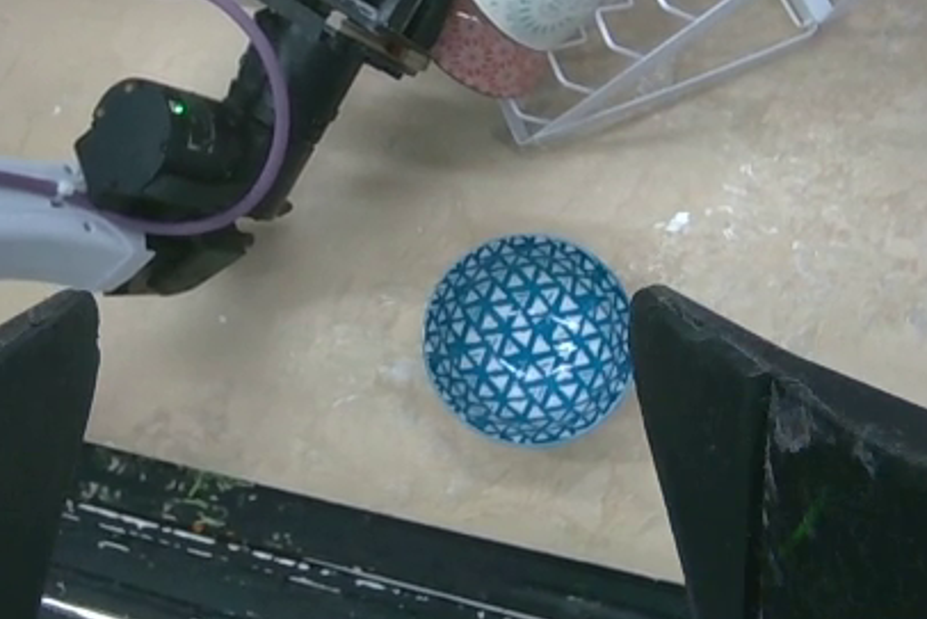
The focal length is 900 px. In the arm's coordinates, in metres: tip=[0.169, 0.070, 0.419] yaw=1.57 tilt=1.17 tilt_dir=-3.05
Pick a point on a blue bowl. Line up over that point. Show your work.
Blue bowl: pixel (526, 327)
Going straight down, the gripper lands at: (524, 408)
Gap right in the picture: about 0.003 m
Gap up in the picture: about 0.048 m
Picture right, in the arm's axes = (cos(yaw), sin(yaw)) = (cos(1.57), sin(1.57)) = (0.001, 1.000)
Picture up, in the arm's axes = (-sin(yaw), cos(yaw)) = (-1.000, 0.001)
Move = gap right * picture right + gap up * picture up = 0.003 * (0.001, 1.000) + 0.048 * (-1.000, 0.001) = (-0.048, 0.003) m
Target = tip + move = (0.169, 0.070) + (-0.048, 0.003) = (0.121, 0.073) m
Length of the move = sqrt((-0.048)^2 + 0.003^2) = 0.048 m
Already lined up (within 0.02 m)? 0.048 >= 0.02, so no
